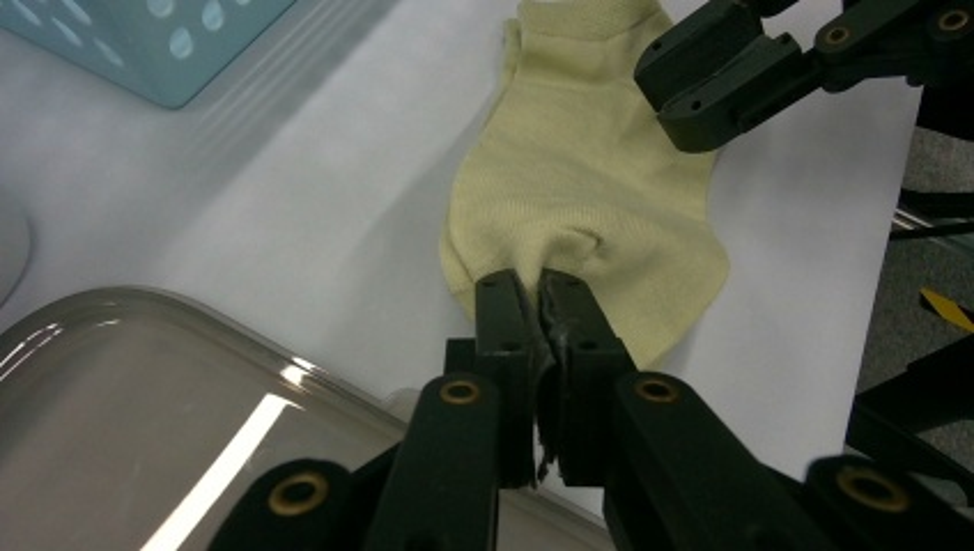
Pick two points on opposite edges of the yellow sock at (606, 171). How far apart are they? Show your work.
Physical size ≈ 8.6 cm
Endpoints: (481, 135), (706, 201)
Apparent size = sqrt((706 - 481)^2 + (201 - 135)^2) = 234 px
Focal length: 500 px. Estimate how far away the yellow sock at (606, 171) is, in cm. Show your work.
Distance from the camera = focal length * physical size / apparent size = 500 * 8.6 / 234 = 18.4 cm
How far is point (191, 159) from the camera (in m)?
0.164
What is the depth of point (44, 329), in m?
0.135
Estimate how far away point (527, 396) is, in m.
0.077
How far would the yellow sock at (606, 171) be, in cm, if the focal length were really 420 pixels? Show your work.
Distance from the camera = focal length * physical size / apparent size = 420 * 8.6 / 234 = 15.4 cm
